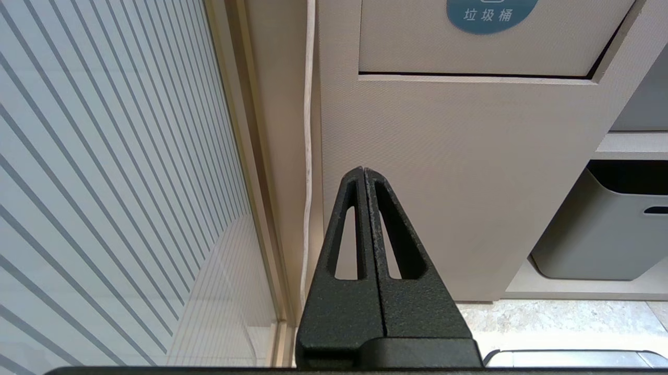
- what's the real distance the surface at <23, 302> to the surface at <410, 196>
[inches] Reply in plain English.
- A string stretched from the surface at <23, 302> to the surface at <410, 196> would measure 19.3 in.
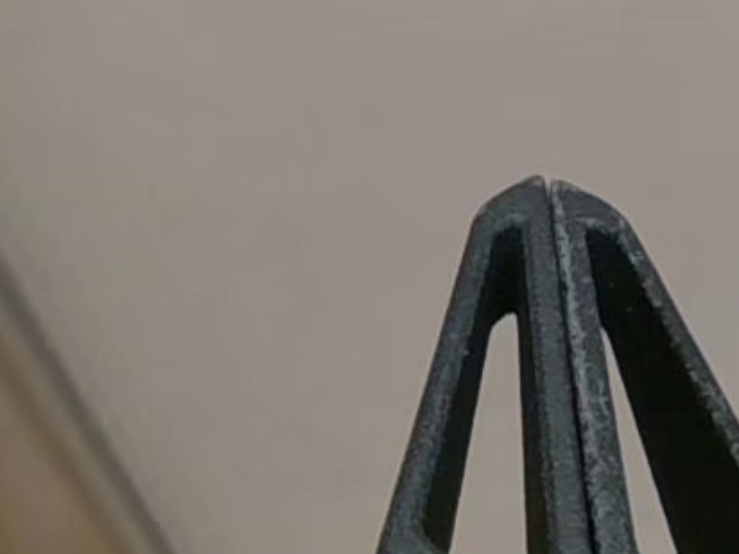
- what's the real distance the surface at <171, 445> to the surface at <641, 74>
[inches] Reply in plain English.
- A string stretched from the surface at <171, 445> to the surface at <641, 74> would measure 12.8 in.
